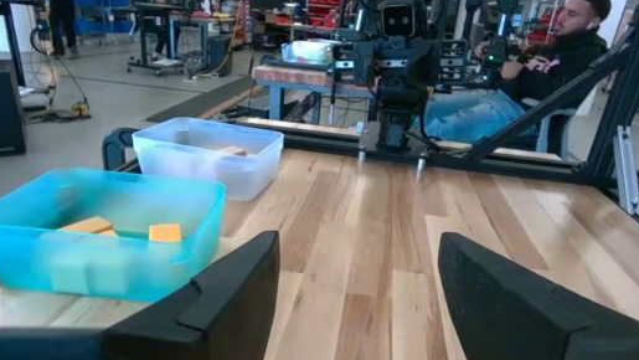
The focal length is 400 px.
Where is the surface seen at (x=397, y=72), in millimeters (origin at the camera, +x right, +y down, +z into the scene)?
(114, -157, 585)

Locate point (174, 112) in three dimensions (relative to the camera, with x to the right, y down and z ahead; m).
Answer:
(-1.415, -0.660, 3.953)

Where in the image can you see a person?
[552,61]

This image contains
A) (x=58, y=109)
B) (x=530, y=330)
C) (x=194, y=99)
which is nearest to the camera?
(x=530, y=330)

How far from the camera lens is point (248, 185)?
53.0 centimetres

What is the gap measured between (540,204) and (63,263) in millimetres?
611

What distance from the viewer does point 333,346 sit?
315 mm

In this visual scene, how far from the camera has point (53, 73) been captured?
4457 millimetres

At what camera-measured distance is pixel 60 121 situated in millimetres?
3651

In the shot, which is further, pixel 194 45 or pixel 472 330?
pixel 194 45

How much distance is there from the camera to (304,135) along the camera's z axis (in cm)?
80.7

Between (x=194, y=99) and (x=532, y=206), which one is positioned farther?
(x=194, y=99)

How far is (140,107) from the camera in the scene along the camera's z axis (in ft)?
13.624

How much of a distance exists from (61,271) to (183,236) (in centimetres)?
12.4

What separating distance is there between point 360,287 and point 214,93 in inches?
176.58

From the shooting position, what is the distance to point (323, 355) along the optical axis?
0.306 metres

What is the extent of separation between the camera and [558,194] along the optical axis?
645 mm

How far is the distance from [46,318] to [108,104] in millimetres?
4394
